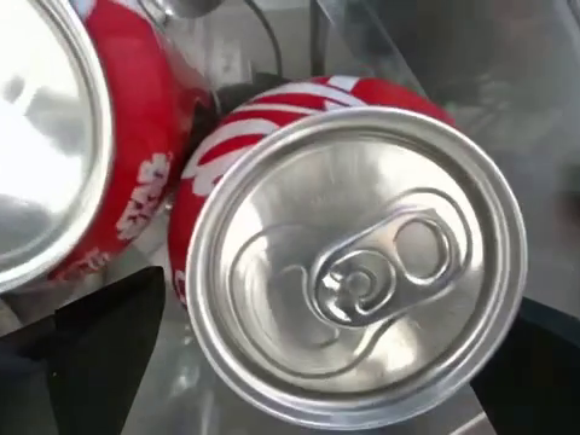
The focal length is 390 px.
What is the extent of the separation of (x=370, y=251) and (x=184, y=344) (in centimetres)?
16.2

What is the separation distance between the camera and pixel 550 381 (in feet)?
0.235

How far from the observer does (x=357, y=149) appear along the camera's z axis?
61mm

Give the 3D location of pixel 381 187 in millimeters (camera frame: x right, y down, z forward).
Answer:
(14, -5, 62)

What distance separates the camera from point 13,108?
0.060m

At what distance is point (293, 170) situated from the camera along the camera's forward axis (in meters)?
0.060

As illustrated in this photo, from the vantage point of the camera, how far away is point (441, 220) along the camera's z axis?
0.208 feet

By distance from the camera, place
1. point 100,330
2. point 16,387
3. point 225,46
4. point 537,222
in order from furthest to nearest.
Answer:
1. point 537,222
2. point 225,46
3. point 100,330
4. point 16,387

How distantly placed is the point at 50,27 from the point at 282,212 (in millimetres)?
46

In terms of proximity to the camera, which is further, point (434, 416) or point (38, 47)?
point (434, 416)

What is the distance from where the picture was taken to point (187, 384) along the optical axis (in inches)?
8.05

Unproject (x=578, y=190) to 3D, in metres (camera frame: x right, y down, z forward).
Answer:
(0.146, -0.014, 0.206)

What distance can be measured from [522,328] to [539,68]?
16.0cm

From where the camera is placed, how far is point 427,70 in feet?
0.597

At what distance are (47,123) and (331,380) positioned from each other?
63 millimetres

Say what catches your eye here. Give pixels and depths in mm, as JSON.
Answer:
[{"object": "red can", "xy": [352, 290], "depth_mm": 63}]

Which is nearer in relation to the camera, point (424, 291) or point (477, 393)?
point (424, 291)

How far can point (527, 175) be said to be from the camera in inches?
7.91
